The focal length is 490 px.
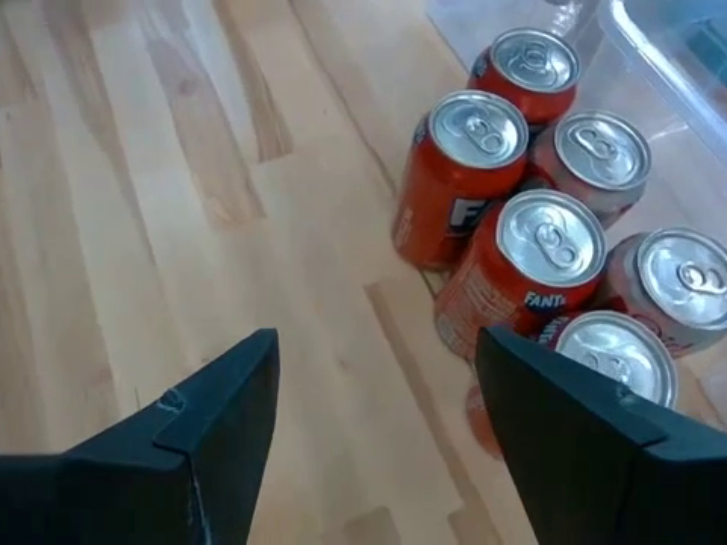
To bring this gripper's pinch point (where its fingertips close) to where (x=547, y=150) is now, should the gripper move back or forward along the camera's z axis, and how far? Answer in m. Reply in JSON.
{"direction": "forward", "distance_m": 0.163}

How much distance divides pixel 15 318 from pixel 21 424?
72mm

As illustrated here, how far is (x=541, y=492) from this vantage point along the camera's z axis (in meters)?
0.089

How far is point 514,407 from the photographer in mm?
99

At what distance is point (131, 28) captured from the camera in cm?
44.0

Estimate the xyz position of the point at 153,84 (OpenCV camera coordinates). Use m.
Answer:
(-0.181, -0.162, 0.415)

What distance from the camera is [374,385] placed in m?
0.327

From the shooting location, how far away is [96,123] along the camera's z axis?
393 millimetres

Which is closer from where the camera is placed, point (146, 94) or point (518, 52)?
point (518, 52)

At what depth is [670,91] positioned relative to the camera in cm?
26.5

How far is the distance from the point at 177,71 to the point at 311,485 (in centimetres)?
35.4

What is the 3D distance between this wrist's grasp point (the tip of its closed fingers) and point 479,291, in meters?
0.162

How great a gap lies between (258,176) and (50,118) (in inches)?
7.07

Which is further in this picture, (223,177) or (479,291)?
(223,177)

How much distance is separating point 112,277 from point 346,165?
19.4 cm

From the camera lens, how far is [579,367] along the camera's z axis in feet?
0.288

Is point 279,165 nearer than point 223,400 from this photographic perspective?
No

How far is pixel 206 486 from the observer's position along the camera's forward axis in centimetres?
6.4

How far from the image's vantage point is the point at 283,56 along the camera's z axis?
442 millimetres

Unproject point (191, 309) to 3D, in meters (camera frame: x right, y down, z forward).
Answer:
(-0.119, 0.026, 0.335)

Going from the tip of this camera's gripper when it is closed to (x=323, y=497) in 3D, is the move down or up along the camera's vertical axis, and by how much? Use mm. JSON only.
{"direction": "down", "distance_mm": 117}

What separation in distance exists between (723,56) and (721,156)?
1.030 feet

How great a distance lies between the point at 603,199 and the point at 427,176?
0.092m

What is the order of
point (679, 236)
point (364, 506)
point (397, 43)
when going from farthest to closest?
point (397, 43) > point (364, 506) > point (679, 236)

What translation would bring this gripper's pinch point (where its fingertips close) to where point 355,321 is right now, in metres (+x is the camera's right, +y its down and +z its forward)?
(-0.012, 0.016, 0.234)

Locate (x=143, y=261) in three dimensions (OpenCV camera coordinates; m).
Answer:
(-0.158, -0.008, 0.347)

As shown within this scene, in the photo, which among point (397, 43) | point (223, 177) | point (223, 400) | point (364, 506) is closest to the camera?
point (223, 400)
